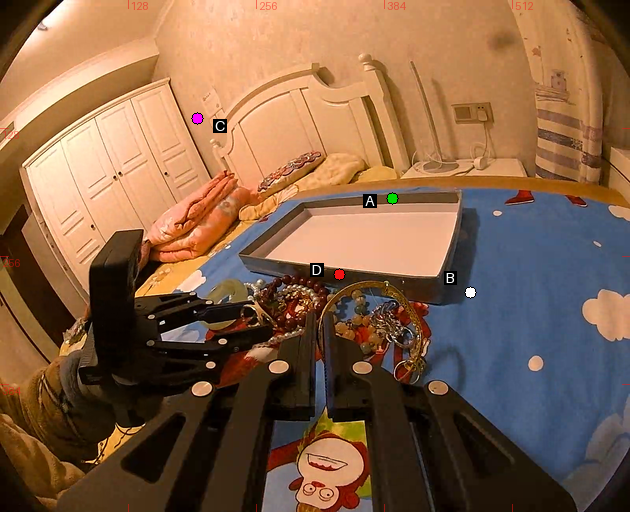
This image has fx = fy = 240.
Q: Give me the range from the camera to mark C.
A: Looks like 71 inches.
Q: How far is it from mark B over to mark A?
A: Roughly 8 inches in a straight line.
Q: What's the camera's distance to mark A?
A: The camera is 13 inches from mark A.
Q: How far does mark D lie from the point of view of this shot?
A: Its depth is about 9 inches.
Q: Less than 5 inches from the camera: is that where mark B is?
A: no
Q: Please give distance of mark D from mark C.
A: 93 inches
